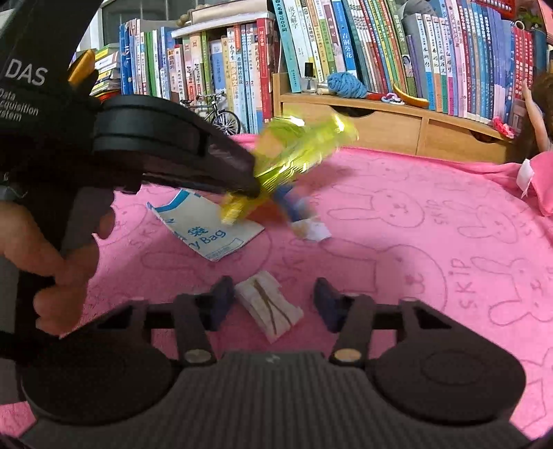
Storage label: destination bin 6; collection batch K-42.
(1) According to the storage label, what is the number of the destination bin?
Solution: The destination is bin 6.
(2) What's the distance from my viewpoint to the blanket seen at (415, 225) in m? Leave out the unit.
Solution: 0.215
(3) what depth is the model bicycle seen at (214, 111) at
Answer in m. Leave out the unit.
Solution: 0.451
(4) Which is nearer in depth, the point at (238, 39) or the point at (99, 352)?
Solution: point at (99, 352)
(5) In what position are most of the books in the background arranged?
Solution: Most of the books are standing upright in rows.
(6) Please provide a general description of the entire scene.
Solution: A black gripper device extends over a surface covered with a patterned pink cloth, and part of a person's hand is visible at the left. Several small wrapper-like items are in view, including a blurred yellow-green one. Rows of colourful books and a miniature bicycle appear in the background.
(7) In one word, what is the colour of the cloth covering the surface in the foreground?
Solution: Pink
